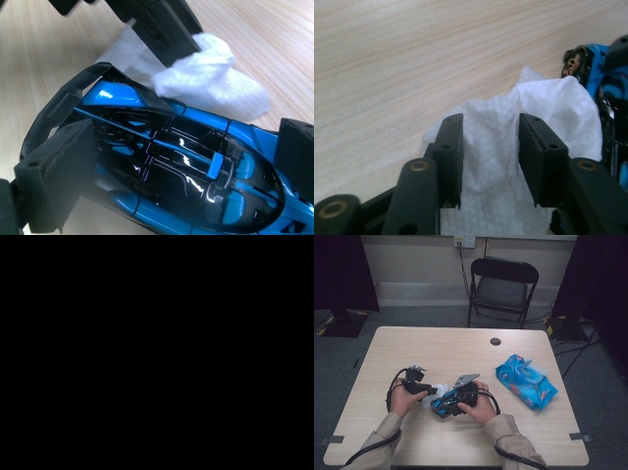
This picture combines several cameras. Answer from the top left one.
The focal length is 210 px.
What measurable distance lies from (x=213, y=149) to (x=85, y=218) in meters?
0.076

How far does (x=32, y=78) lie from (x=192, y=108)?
13.1 centimetres

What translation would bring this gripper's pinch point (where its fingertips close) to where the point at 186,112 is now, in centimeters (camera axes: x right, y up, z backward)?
(0.2, 0.9, -0.2)

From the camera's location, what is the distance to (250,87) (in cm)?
12.1

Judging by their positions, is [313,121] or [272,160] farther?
[313,121]

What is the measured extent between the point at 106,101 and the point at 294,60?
0.142 metres

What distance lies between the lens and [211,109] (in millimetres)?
119

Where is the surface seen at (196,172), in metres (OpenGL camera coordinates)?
(0.016, -0.022, -0.086)

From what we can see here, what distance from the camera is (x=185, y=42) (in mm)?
124

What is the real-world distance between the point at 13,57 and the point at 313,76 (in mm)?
238

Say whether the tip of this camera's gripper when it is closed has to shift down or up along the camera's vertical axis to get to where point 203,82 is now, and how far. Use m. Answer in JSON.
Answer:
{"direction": "up", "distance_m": 0.025}

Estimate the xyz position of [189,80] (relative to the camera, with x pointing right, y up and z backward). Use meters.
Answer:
(0.017, 0.020, -0.114)

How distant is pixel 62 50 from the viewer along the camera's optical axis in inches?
7.26

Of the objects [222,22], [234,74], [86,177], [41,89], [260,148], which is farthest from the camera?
[222,22]

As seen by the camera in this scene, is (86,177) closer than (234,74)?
Yes

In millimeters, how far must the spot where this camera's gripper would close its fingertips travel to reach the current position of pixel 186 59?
42

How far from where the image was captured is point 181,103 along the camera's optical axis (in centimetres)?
11.7

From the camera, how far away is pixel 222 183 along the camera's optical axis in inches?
3.42

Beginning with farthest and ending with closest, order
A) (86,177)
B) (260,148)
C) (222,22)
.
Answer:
(222,22) > (260,148) > (86,177)

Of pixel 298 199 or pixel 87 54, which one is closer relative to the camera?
pixel 298 199

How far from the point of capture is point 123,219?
0.362 feet

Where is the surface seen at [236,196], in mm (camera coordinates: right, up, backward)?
(34, -33, -88)

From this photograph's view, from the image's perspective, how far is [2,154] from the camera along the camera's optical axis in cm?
13.7

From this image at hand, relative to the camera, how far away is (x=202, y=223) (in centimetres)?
8.5

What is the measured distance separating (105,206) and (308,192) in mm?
79

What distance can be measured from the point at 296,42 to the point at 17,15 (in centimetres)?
26.1

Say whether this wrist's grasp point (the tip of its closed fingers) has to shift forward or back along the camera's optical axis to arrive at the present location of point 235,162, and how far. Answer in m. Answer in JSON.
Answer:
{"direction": "back", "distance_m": 0.017}
